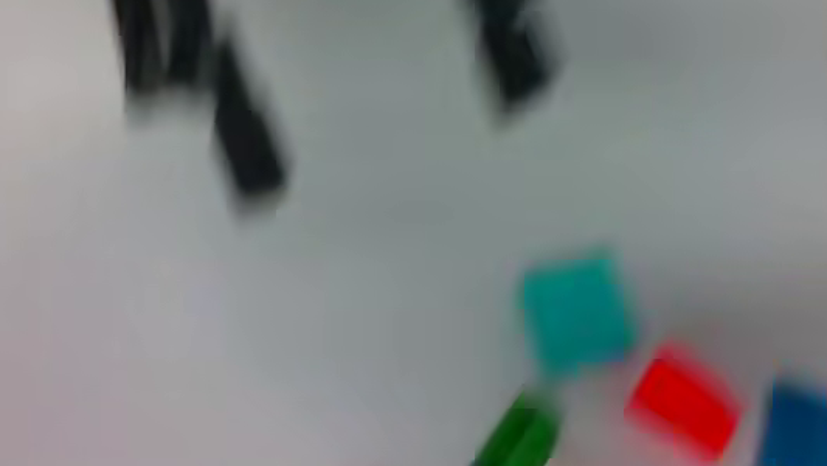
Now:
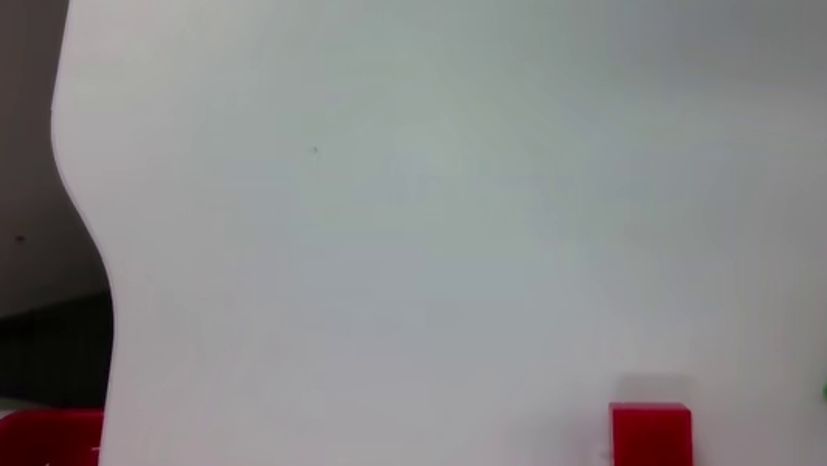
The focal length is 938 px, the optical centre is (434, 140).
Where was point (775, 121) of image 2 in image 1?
[457, 244]
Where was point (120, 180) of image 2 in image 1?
out of view
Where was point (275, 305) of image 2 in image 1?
[83, 407]
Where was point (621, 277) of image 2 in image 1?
[345, 366]
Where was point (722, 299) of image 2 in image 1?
[415, 377]
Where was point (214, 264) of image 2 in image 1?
[35, 378]
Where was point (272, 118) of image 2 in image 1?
[81, 260]
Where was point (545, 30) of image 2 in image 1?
[295, 181]
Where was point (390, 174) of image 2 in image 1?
[174, 299]
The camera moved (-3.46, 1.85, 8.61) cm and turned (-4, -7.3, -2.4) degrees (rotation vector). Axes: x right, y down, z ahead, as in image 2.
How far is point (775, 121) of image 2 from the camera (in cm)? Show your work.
In image 1: (457, 244)
Lens distortion: small
With the camera's turn undone = (457, 244) rotated by (4, 7.3, 2.4) degrees = (574, 182)
Parallax in x = 574 - 775 = -201 px
Pixels from centre = 574 - 434 = 140 px
Depth = (focal length * move right - pixels from centre * move ahead) / parallax = (938 * (-3.46) - 140 * 8.61) / (-201) = (-3245.48 - 1205.4) / (-201) = -4450.88 / (-201) = 22.1 cm
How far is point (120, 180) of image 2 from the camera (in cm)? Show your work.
In image 1: out of view, so can't triangulate
Depth by eye: about 23.2 cm
